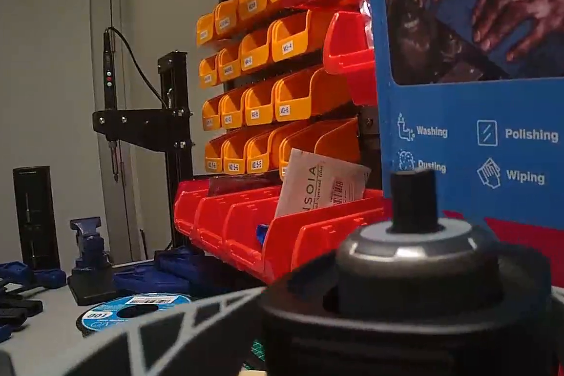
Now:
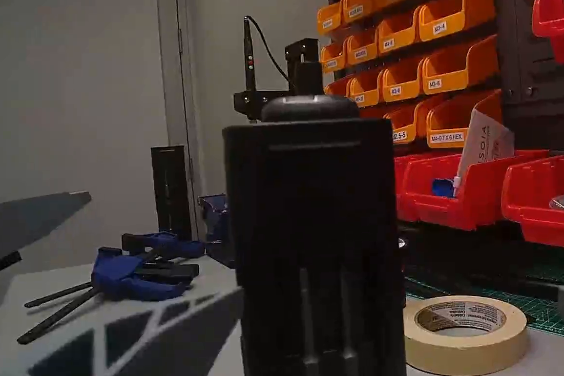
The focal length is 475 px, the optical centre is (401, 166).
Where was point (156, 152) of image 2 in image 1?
[17, 174]
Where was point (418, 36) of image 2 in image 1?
[270, 55]
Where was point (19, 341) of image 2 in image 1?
out of view
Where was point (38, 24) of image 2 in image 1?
out of view
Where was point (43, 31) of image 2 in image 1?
out of view
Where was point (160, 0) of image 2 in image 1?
out of view
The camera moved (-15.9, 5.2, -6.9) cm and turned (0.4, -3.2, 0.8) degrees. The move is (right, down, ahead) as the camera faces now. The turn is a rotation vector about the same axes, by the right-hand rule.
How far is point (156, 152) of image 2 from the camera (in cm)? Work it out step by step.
Match in image 1: (17, 174)
Lens distortion: too large to triangulate
Estimated depth ≈ 81.6 cm
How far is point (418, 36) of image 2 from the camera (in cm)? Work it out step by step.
Match in image 1: (270, 55)
Lens distortion: small
Corrected for the turn = (270, 55) rotated by (-0.4, 3.2, -0.8) degrees = (297, 62)
Disparity in x = 297 - 418 = -121 px
Pixels from centre = 297 - 401 = -104 px
Depth = (focal length · move right - pixels from centre · move ahead) / disparity = (475 · (-15.9) - (-104) · (-6.9)) / (-121) = (-7552.5 - 717.6) / (-121) = -8270.1 / (-121) = 68.3 cm
